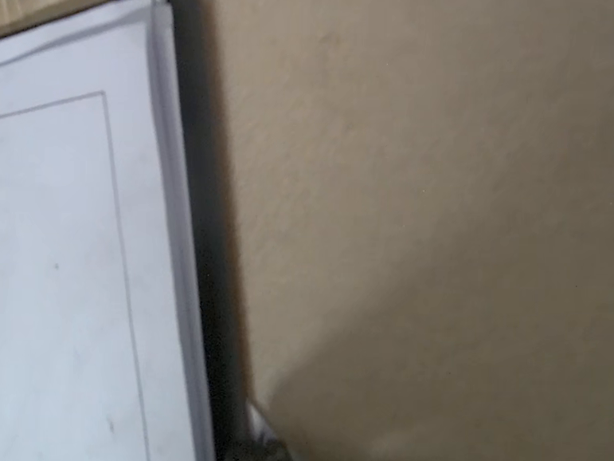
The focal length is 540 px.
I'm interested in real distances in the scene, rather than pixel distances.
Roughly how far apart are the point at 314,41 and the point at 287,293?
1.60 inches

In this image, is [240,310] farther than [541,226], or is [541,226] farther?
[240,310]

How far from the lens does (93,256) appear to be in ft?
0.349

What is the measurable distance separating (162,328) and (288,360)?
0.080ft

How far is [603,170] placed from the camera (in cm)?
7.6

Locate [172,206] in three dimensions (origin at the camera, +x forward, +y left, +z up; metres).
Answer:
(0.097, 0.025, 0.004)

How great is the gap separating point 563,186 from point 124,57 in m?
0.075

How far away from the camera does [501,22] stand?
77mm

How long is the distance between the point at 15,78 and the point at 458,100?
0.090 meters

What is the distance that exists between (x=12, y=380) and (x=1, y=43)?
7.2 cm

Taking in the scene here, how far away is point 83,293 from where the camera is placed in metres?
0.109

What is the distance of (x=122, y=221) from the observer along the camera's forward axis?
102 mm

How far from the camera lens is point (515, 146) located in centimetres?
7.9

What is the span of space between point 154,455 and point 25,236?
0.051m

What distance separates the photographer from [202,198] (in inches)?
3.91

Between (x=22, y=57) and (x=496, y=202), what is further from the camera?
(x=22, y=57)

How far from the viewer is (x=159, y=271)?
10.0cm

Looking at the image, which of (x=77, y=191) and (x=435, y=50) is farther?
(x=77, y=191)

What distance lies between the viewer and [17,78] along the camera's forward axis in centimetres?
10.9

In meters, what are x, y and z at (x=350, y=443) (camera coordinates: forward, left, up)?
(0.096, -0.007, -0.033)

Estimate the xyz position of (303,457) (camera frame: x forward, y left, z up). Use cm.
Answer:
(10.0, 0.1, -3.7)
